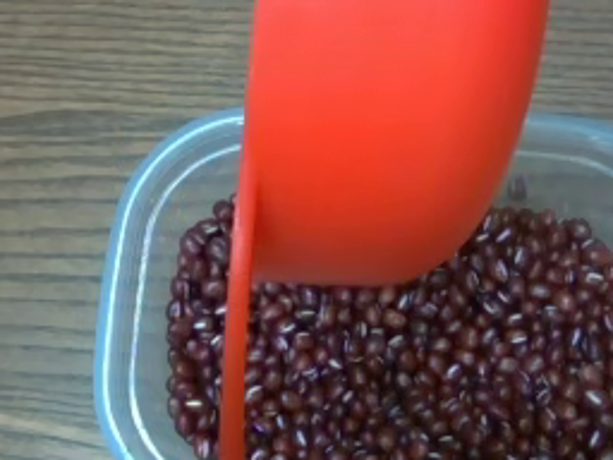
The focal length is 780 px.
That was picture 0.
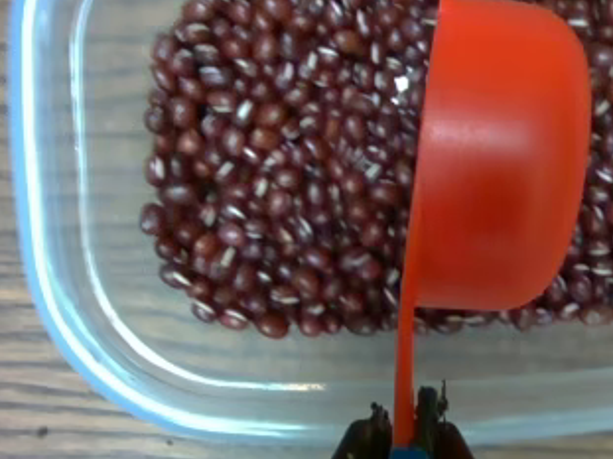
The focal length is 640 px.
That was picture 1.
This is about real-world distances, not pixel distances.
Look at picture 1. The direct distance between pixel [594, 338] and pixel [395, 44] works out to 11.1 cm.
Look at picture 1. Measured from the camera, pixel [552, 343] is 19.1 cm away.
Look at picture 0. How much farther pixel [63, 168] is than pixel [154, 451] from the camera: 9.2 cm.
